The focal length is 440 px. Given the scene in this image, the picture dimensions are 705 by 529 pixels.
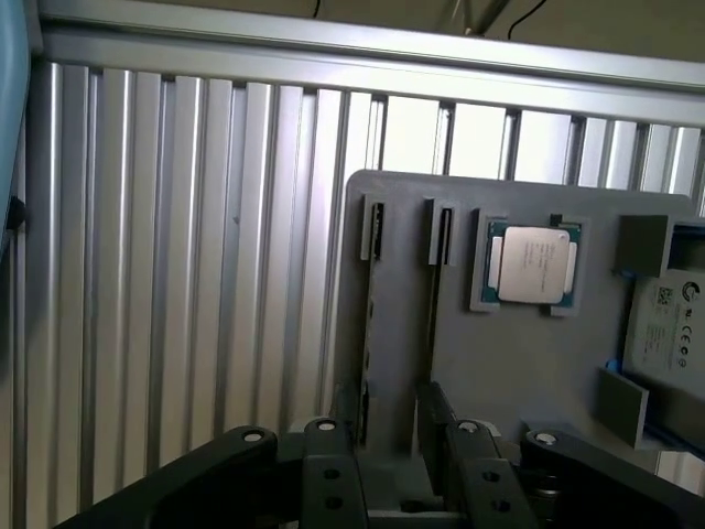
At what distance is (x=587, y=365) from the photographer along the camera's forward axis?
26.2 centimetres

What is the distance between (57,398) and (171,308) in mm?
91

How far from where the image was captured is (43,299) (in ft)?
0.839

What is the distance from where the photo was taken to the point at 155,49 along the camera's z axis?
9.63 inches

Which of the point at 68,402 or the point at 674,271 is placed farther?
the point at 68,402

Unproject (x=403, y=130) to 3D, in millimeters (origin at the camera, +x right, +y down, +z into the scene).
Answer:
(31, -81, 254)

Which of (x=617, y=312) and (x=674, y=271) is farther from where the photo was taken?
(x=617, y=312)

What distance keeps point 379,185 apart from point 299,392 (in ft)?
0.439

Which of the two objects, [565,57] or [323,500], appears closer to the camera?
[323,500]

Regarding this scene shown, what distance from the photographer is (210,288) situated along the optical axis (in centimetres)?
25.9

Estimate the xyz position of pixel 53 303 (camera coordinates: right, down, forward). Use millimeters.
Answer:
(-178, 20, 256)

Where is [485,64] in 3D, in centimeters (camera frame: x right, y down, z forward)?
(7.8, -12.0, 25.2)

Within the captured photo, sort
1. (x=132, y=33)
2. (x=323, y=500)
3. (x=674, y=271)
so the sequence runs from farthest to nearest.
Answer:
(x=132, y=33) > (x=674, y=271) > (x=323, y=500)

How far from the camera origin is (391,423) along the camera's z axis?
0.855ft

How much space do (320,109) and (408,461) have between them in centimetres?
21.7

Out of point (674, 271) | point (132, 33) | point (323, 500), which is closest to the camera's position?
point (323, 500)

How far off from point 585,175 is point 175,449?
0.301 m

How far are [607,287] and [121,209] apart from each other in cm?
29.2

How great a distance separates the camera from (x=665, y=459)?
11.00 inches

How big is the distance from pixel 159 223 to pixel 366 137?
0.132m

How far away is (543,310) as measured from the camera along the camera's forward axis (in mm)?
257

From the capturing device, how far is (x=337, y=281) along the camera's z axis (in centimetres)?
26.1

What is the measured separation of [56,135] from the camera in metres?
0.247
